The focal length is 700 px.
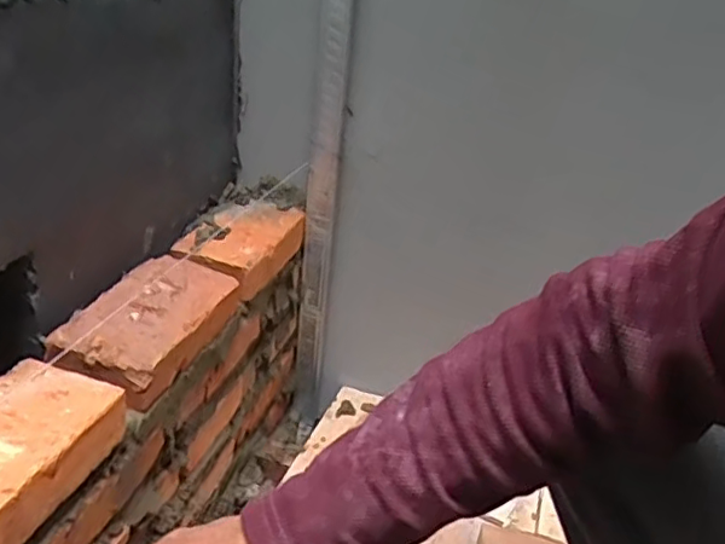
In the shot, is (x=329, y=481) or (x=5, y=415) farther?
(x=5, y=415)

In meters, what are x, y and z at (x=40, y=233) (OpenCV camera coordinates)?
(-0.265, -0.031, 0.574)

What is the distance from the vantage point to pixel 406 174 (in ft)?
2.91

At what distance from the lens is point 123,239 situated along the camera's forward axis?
0.70 metres

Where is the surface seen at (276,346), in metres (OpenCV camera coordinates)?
(-0.112, 0.096, 0.902)

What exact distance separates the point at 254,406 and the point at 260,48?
436mm

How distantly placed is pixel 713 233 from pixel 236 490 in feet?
2.21

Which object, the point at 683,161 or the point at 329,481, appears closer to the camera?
the point at 329,481

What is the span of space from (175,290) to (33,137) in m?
0.20

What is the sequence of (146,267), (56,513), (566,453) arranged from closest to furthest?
(566,453), (56,513), (146,267)

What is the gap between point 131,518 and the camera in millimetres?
603

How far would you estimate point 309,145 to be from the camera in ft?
2.79

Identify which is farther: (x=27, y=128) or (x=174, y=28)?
(x=174, y=28)

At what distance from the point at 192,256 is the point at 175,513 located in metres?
0.26

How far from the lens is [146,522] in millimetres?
630

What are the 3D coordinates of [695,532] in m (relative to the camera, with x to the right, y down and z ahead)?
(0.191, 0.149, 0.400)

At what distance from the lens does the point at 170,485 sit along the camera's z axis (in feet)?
2.21

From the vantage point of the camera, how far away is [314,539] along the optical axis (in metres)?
0.37

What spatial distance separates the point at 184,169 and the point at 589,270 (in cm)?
51.0

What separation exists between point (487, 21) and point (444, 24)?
0.218 ft

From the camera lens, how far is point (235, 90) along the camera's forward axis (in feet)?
2.81

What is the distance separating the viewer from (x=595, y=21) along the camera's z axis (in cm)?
72.9

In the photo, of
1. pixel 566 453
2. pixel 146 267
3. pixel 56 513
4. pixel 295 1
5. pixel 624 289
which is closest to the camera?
pixel 624 289
